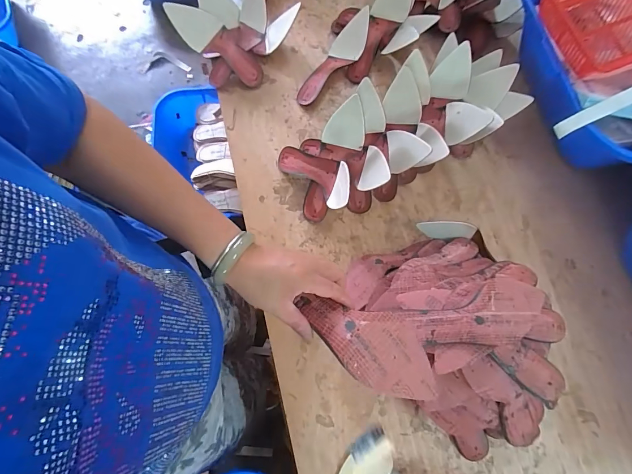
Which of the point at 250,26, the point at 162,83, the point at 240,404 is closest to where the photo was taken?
the point at 240,404

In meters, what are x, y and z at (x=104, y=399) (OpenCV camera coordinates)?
(-0.133, 0.102, 0.213)

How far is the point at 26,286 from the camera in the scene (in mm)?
169

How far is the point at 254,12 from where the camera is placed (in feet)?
2.63

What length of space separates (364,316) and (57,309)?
277 millimetres

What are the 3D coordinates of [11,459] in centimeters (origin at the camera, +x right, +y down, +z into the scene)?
(-14.1, 10.3, 15.7)

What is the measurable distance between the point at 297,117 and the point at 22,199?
68.9 cm

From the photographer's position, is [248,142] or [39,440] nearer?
[39,440]

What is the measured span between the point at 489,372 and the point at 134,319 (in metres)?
0.47

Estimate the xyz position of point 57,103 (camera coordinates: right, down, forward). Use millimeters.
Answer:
(-222, -114, 291)

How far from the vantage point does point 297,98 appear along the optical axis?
0.81m

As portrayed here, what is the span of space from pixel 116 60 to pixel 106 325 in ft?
6.82

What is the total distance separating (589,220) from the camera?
72.6 cm

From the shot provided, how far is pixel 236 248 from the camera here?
37.6cm

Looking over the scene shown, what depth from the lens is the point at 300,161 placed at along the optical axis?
0.70 m

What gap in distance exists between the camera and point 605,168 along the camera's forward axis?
0.71 metres

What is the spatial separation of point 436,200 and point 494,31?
1.702 ft

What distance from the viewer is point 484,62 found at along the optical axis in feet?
2.65

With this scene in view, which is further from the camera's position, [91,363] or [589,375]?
[589,375]

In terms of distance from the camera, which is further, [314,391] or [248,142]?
[248,142]

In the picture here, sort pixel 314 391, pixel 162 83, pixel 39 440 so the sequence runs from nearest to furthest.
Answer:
pixel 39 440
pixel 314 391
pixel 162 83

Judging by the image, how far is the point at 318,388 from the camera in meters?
0.62

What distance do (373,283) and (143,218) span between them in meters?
0.41
